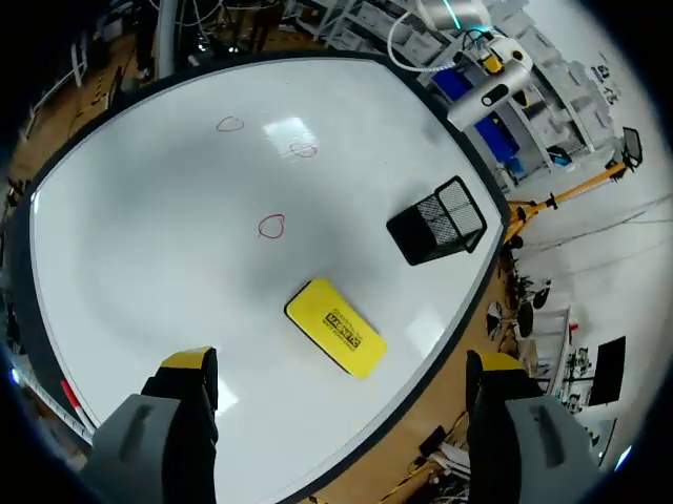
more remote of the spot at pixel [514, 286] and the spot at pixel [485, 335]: the spot at pixel [514, 286]
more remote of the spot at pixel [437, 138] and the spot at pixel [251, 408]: the spot at pixel [437, 138]
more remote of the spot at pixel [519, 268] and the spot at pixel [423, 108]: the spot at pixel [519, 268]
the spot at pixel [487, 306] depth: 5.5 ft
